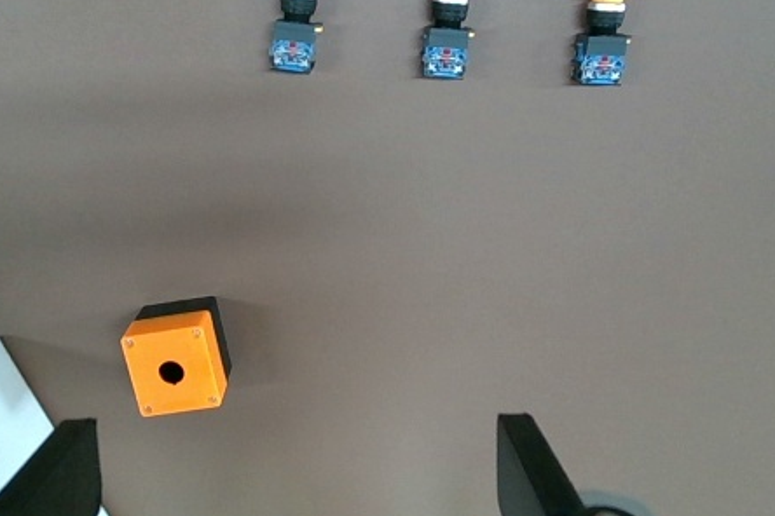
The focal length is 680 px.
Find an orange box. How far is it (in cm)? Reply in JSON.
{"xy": [173, 346], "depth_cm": 56.7}
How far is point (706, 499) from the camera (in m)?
0.673
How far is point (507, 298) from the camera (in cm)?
62.1
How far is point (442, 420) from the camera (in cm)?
65.3
